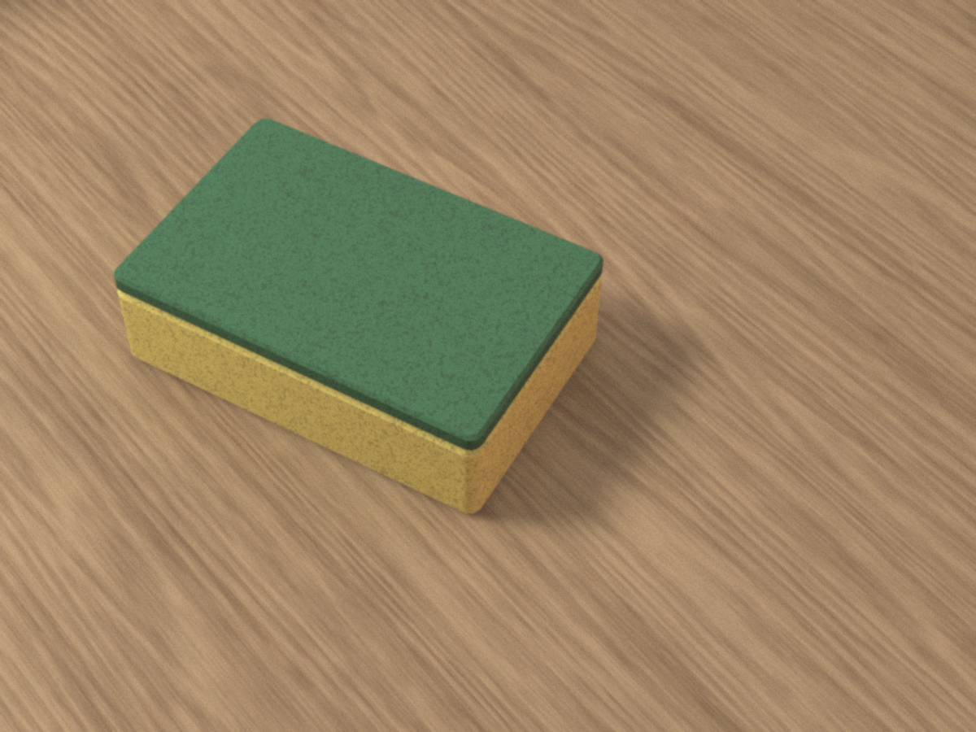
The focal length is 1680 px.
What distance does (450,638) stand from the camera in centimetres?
42.5

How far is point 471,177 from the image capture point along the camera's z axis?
0.530 meters

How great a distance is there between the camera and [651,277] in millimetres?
504

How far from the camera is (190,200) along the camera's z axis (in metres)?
0.472

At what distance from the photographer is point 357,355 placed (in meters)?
0.438

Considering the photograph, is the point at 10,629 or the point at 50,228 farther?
the point at 50,228

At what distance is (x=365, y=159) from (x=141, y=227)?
0.258ft

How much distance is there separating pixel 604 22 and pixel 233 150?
0.158 m

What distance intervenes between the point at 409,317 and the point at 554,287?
0.040m

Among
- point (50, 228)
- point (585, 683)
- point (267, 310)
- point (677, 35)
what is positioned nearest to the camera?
point (585, 683)

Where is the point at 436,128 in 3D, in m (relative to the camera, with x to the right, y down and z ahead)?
(-0.017, -0.077, 0.544)

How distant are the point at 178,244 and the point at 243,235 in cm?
1.8

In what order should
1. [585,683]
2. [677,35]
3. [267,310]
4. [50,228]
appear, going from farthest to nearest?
[677,35]
[50,228]
[267,310]
[585,683]

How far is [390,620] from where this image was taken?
42.8 cm

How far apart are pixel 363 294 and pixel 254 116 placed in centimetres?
12.1

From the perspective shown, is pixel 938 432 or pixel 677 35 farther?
pixel 677 35

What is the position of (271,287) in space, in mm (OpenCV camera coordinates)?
(-58, -21, 452)

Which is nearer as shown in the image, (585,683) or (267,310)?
(585,683)

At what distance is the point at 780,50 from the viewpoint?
1.875ft

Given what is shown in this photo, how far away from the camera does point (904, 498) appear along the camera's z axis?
0.455 metres

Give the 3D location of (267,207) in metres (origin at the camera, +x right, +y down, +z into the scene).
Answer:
(-0.062, -0.044, 0.471)

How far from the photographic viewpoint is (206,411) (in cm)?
47.0

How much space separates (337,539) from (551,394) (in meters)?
0.072
